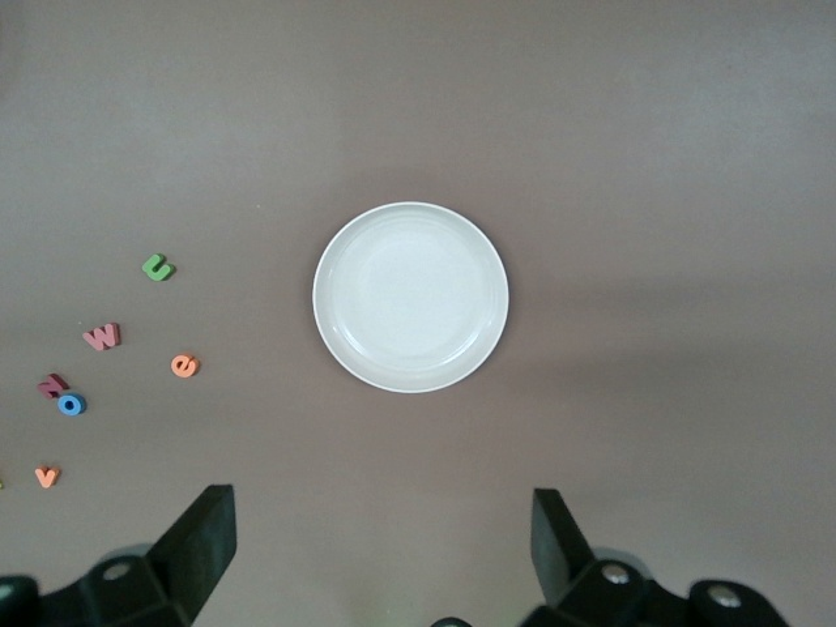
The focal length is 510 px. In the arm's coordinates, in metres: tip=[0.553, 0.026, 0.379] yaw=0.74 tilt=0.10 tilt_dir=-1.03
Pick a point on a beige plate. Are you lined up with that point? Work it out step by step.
Beige plate: pixel (410, 295)
Where the gripper would land: (414, 295)
Offset right in the picture ≈ -0.004 m
Offset up in the picture ≈ 0.000 m
Picture right, in the arm's axes = (cos(yaw), sin(yaw)) = (cos(0.74), sin(0.74)) = (0.738, 0.674)
Picture up, in the arm's axes = (-sin(yaw), cos(yaw)) = (-0.674, 0.738)
Move = offset right × picture right + offset up × picture up = -0.004 × (0.738, 0.674) + 0.000 × (-0.674, 0.738) = (-0.003, -0.003) m
Goal = tip + move = (0.553, 0.026) + (-0.003, -0.003) = (0.550, 0.023) m
Distance to move = √((-0.003)² + (-0.003)²) = 0.004 m
Lined up (within 0.02 m)? 0.004 < 0.02, so yes
